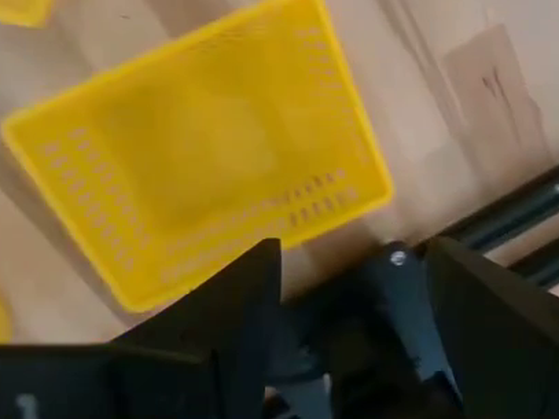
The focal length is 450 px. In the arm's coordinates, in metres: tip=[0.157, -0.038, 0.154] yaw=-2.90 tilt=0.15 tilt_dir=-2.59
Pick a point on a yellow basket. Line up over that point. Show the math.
Yellow basket: at (201, 155)
Spot straight below the gripper: (291, 125)
Error right in the picture: about -0.056 m
Error up in the picture: about -0.017 m
Picture right, in the arm's axes = (cos(yaw), sin(yaw)) = (cos(-2.90), sin(-2.90)) = (-0.971, -0.239)
Picture up, in the arm's axes = (-sin(yaw), cos(yaw)) = (0.239, -0.971)
Move = error right * picture right + error up * picture up = -0.056 * (-0.971, -0.239) + (-0.017) * (0.239, -0.971) = (0.050, 0.030) m
New position = tip + move = (0.157, -0.038) + (0.050, 0.030) = (0.207, -0.008) m
Distance to move = sqrt(0.050^2 + 0.030^2) = 0.058 m
Lined up before moving (within 0.02 m)? 0.058 >= 0.02, so no
